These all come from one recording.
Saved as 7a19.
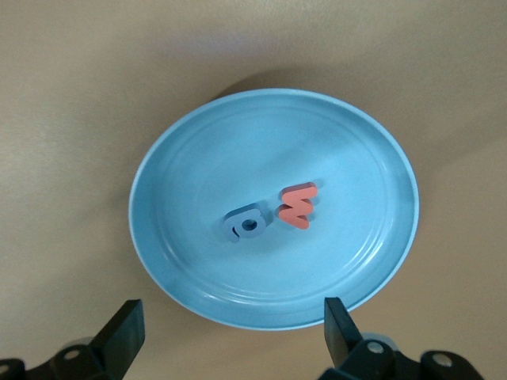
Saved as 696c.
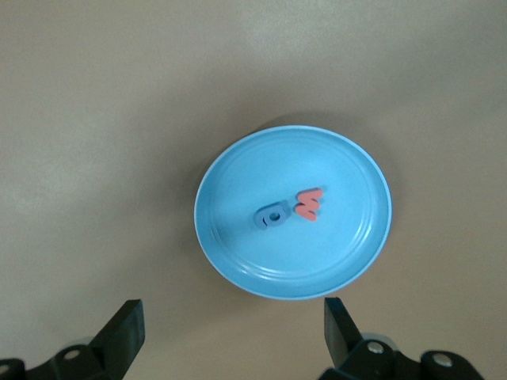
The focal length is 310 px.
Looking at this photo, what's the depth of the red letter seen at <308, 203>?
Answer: 316 mm
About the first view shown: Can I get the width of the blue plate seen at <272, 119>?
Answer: 191 mm
